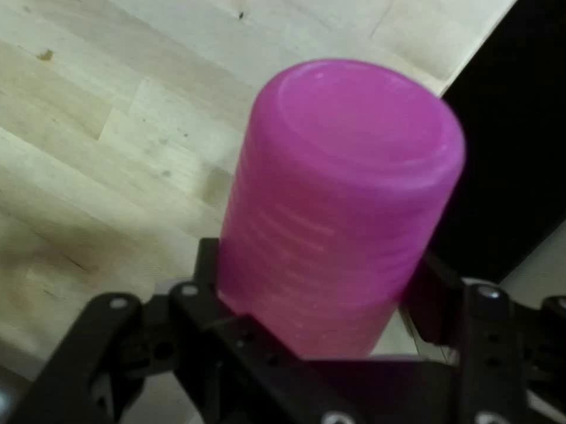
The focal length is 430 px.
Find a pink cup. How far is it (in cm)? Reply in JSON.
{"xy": [354, 152], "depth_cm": 11.3}
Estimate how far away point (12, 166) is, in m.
0.263
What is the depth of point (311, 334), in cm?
13.9
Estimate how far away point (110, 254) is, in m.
0.278
